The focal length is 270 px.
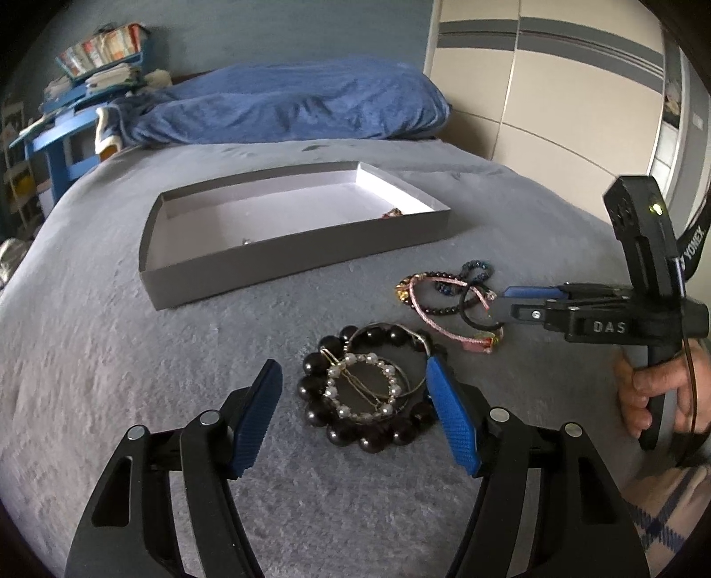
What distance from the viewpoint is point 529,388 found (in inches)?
5.72

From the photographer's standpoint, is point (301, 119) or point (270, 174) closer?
point (270, 174)

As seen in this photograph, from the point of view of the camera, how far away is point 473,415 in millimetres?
74

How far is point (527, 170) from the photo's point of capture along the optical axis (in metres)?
1.14

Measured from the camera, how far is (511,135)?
1.16 m

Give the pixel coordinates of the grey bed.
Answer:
(111,356)

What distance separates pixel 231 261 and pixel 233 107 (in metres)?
0.92

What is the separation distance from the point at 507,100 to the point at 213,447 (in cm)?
176.7

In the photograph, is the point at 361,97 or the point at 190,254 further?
the point at 361,97

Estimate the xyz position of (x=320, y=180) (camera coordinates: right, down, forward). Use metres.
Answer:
(-0.050, -0.163, 0.368)

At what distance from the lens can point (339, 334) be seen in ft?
0.53

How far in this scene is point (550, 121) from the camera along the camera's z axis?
888mm

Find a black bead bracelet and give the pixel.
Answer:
(369, 438)

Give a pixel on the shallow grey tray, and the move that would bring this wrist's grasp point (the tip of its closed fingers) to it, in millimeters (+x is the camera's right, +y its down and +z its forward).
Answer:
(293, 260), offset (-47, -60, 74)

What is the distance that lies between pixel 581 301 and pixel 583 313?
24 mm

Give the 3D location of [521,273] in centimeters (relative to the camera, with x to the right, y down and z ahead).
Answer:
(18.0, -2.2, 25.8)

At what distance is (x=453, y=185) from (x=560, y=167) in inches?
39.59

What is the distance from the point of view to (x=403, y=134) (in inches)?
35.83

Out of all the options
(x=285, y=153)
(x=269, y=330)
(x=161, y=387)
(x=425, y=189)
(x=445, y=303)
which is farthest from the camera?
(x=285, y=153)

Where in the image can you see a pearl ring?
(362, 387)

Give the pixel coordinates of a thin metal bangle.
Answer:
(416,345)

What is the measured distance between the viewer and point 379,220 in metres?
0.22
